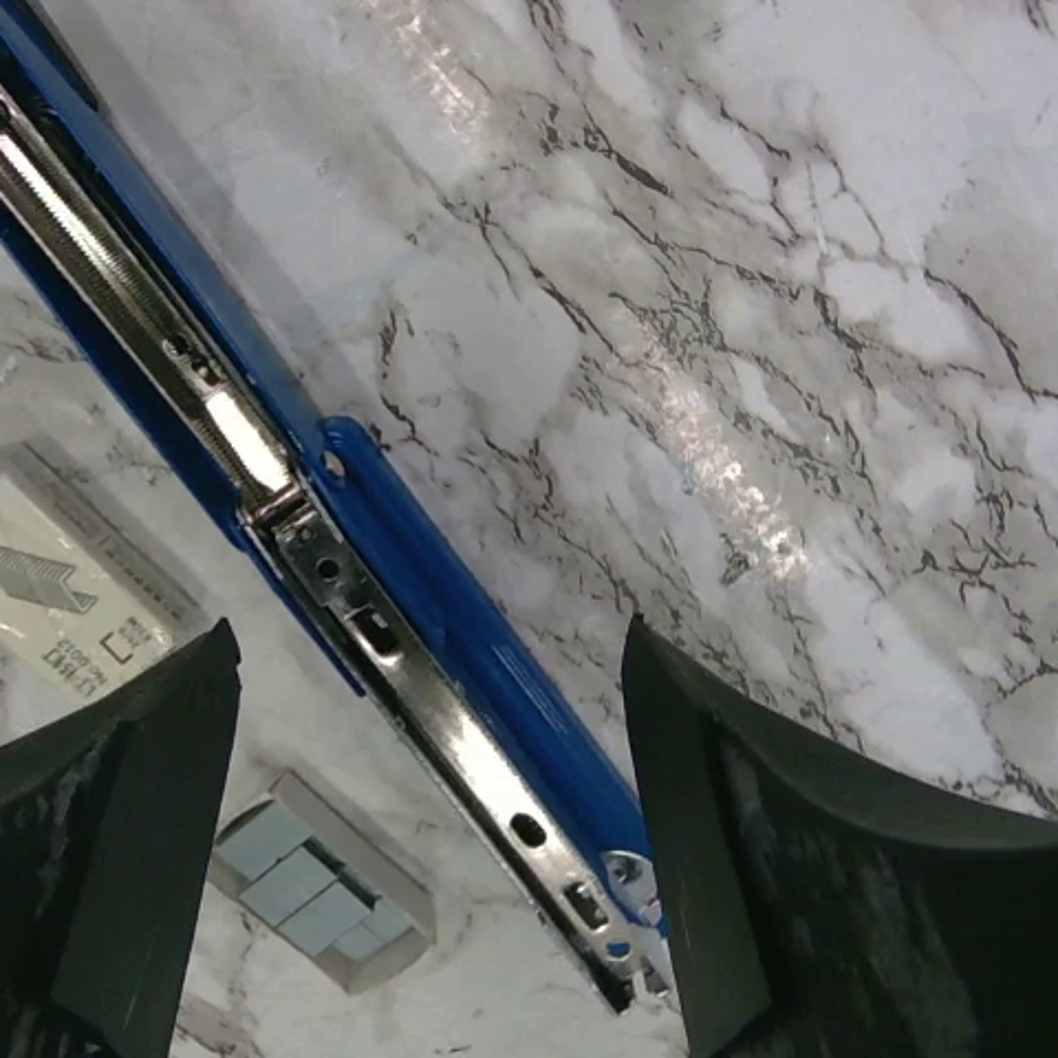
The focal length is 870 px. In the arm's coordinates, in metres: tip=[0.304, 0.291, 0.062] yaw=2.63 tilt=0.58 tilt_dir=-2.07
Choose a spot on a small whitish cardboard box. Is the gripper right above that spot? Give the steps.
Small whitish cardboard box: pixel (14, 545)
Going straight down, the gripper lands at: (435, 592)
Gap right in the picture ≈ -0.086 m
Gap up in the picture ≈ 0.009 m
Picture right, in the arm's axes = (cos(yaw), sin(yaw)) = (cos(2.63), sin(2.63)) = (-0.872, 0.490)
Picture up, in the arm's axes = (-sin(yaw), cos(yaw)) = (-0.490, -0.872)
Move = gap right · picture right + gap up · picture up = -0.086 · (-0.872, 0.490) + 0.009 · (-0.490, -0.872) = (0.071, -0.050) m
Target = tip + move = (0.304, 0.291) + (0.071, -0.050) = (0.375, 0.241) m
Length of the move = √(0.071² + (-0.050)²) = 0.087 m
Lined up (within 0.02 m)? 0.087 ≥ 0.02, so no
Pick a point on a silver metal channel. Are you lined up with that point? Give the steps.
Silver metal channel: pixel (1, 137)
Going straight down, the gripper lands at: (435, 592)
Gap right in the picture ≈ -0.070 m
Gap up in the picture ≈ 0.084 m
Picture right, in the arm's axes = (cos(yaw), sin(yaw)) = (cos(2.63), sin(2.63)) = (-0.872, 0.490)
Picture up, in the arm's axes = (-sin(yaw), cos(yaw)) = (-0.490, -0.872)
Move = gap right · picture right + gap up · picture up = -0.070 · (-0.872, 0.490) + 0.084 · (-0.490, -0.872) = (0.020, -0.108) m
Target = tip + move = (0.304, 0.291) + (0.020, -0.108) = (0.324, 0.183) m
Length of the move = √(0.020² + (-0.108)²) = 0.110 m
Lined up (within 0.02 m)? 0.110 ≥ 0.02, so no
